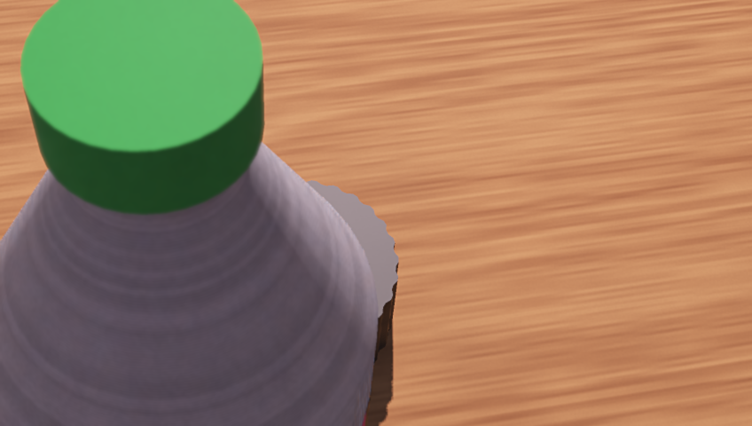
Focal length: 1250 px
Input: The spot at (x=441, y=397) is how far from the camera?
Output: ~354 mm
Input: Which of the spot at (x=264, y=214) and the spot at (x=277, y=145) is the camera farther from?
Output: The spot at (x=277, y=145)
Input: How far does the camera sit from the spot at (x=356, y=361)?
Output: ~198 mm
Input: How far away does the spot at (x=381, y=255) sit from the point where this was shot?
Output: ~350 mm
